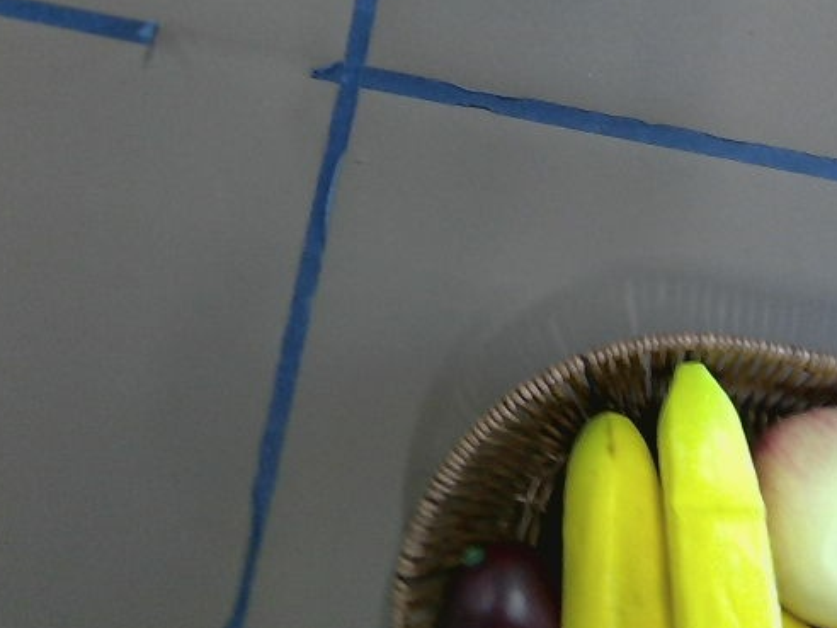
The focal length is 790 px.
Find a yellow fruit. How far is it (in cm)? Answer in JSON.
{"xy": [616, 611], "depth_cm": 27.6}
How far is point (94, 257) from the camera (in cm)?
35.0
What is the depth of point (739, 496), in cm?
27.8
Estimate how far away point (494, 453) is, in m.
0.32
